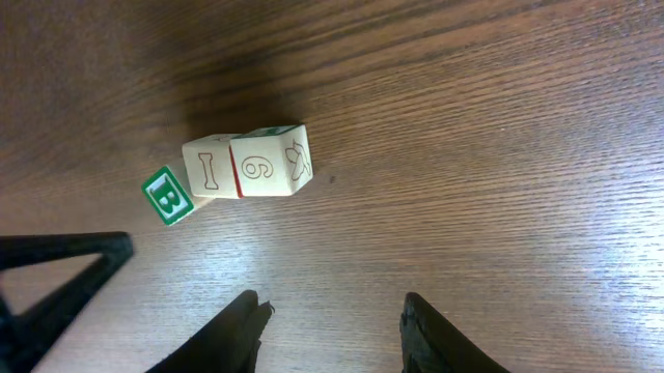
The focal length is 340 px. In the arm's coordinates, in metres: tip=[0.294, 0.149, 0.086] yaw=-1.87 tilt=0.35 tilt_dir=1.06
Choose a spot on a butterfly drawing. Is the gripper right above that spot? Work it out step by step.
Butterfly drawing: pixel (296, 154)
Spot straight below the gripper: (390, 192)
Gap right in the picture ≈ -0.044 m
Gap up in the picture ≈ 0.021 m
Picture right, in the arm's axes = (cos(yaw), sin(yaw)) = (cos(-1.87), sin(-1.87)) = (-0.295, -0.956)
Picture up, in the arm's axes = (-sin(yaw), cos(yaw)) = (0.956, -0.295)
Move = gap right * picture right + gap up * picture up = -0.044 * (-0.295, -0.956) + 0.021 * (0.956, -0.295) = (0.033, 0.036) m
Goal = tip + move = (0.294, 0.149) + (0.033, 0.036) = (0.327, 0.185) m
Distance to move = sqrt(0.033^2 + 0.036^2) = 0.049 m
Lined up (within 0.02 m)? 0.049 >= 0.02, so no
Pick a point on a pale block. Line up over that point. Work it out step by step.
Pale block: pixel (271, 149)
Spot straight below the gripper: (390, 192)
Gap right in the picture ≈ -0.052 m
Gap up in the picture ≈ 0.026 m
Picture right, in the arm's axes = (cos(yaw), sin(yaw)) = (cos(-1.87), sin(-1.87)) = (-0.295, -0.956)
Picture up, in the arm's axes = (-sin(yaw), cos(yaw)) = (0.956, -0.295)
Move = gap right * picture right + gap up * picture up = -0.052 * (-0.295, -0.956) + 0.026 * (0.956, -0.295) = (0.040, 0.042) m
Goal = tip + move = (0.294, 0.149) + (0.040, 0.042) = (0.334, 0.191) m
Distance to move = sqrt(0.040^2 + 0.042^2) = 0.058 m
Lined up already (within 0.02 m)? 0.058 >= 0.02, so no
